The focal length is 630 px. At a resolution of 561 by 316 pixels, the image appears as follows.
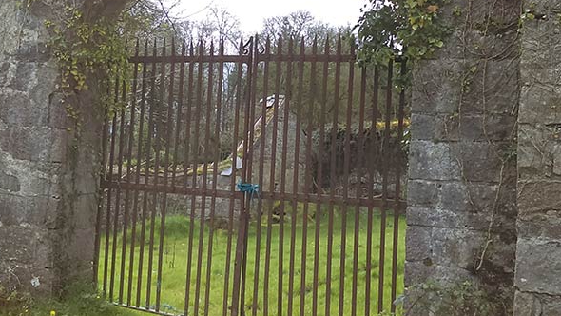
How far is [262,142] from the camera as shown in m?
4.95

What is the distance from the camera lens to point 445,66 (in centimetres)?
417

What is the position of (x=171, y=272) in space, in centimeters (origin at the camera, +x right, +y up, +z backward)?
(-134, -140, -790)

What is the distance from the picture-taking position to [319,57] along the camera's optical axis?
190 inches

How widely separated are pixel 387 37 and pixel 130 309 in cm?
320

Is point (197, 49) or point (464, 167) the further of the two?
point (197, 49)

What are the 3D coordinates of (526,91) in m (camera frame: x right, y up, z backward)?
(1.28, 0.35, -3.30)

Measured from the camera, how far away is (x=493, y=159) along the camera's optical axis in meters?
4.04

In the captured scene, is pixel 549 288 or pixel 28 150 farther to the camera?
pixel 28 150

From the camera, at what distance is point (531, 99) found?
3.27m

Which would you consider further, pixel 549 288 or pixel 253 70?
pixel 253 70

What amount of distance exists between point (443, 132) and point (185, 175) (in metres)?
2.24

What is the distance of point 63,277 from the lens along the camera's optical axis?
543 centimetres

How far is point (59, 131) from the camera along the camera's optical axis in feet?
17.4

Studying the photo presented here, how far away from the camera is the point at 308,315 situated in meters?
6.18

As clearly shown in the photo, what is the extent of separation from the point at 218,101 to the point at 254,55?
49 cm

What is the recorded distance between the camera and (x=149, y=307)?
559cm

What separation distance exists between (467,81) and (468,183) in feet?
2.15

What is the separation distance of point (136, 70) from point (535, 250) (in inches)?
151

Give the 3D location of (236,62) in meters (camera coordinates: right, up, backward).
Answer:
(-0.37, 0.80, -5.25)

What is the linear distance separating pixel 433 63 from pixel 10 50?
3.60 meters

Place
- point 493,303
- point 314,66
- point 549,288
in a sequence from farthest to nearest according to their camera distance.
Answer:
point 314,66 → point 493,303 → point 549,288

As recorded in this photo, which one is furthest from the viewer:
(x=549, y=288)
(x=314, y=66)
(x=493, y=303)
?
(x=314, y=66)
